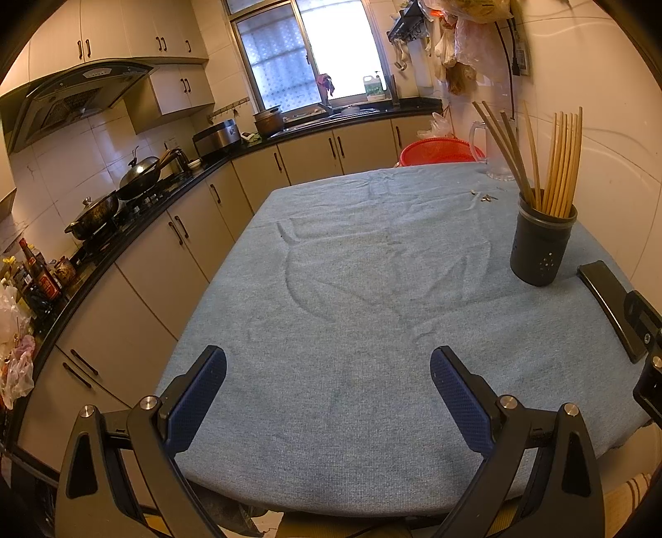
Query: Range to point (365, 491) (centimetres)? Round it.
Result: 14
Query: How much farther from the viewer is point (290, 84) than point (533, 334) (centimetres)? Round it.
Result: 151
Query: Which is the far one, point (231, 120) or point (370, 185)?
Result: point (231, 120)
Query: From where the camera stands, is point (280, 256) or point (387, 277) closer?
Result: point (387, 277)
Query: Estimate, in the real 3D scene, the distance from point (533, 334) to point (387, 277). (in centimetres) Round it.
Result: 20
